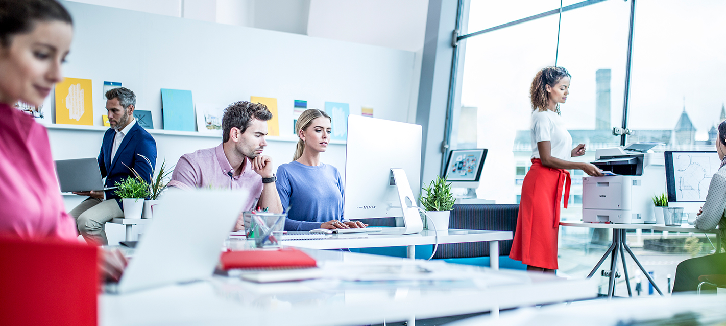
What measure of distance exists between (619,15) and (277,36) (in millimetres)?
3098

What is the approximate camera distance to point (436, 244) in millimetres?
2158

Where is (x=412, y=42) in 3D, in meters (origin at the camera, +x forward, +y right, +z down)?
(6.03, 0.57, -1.38)

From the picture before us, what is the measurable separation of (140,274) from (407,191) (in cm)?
162

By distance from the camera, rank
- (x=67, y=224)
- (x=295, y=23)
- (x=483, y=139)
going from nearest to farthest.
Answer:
(x=67, y=224), (x=483, y=139), (x=295, y=23)

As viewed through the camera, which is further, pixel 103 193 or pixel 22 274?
pixel 103 193

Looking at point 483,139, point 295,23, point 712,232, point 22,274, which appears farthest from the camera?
point 295,23

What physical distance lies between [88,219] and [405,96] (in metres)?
3.69

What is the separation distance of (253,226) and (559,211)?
2.32 meters

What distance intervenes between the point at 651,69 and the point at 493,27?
5.82 feet

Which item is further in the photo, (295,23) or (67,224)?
(295,23)

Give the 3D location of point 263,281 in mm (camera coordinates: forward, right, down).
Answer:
(846, -158, 188)

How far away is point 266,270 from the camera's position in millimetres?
915

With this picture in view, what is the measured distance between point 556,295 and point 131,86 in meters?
4.47

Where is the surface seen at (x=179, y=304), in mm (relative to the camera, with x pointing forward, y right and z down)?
(697, -239, 184)

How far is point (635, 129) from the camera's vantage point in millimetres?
3885

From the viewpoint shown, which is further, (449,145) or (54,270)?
(449,145)

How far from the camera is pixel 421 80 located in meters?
5.83

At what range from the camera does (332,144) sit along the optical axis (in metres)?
5.49

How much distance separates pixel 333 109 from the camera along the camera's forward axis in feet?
18.1

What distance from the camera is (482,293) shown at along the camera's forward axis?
799 mm

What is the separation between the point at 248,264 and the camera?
95cm

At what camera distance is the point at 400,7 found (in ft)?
19.6
